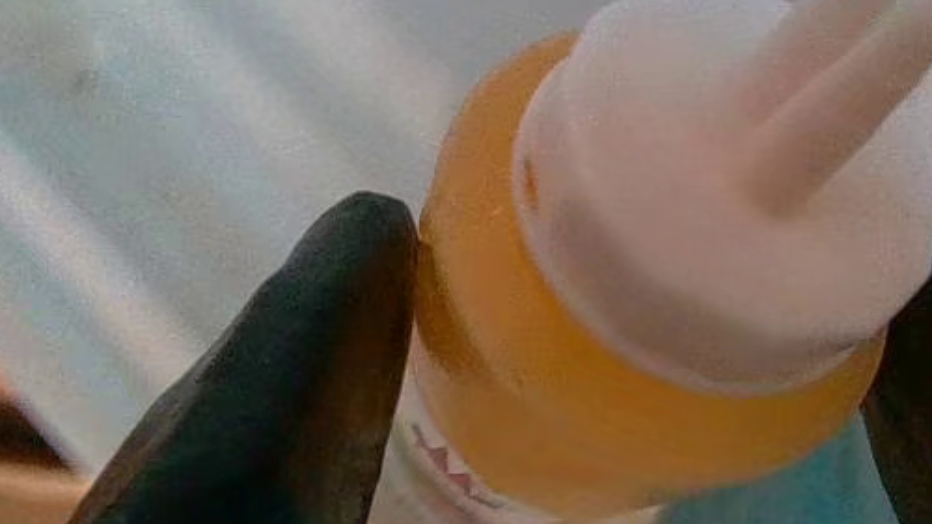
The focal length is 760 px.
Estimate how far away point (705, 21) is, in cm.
7.0
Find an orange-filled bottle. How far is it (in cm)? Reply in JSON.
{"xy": [677, 224], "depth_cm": 6.0}
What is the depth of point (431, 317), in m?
0.085
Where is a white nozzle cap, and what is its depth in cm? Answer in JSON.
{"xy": [727, 202], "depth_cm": 6.2}
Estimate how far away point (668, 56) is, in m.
0.066
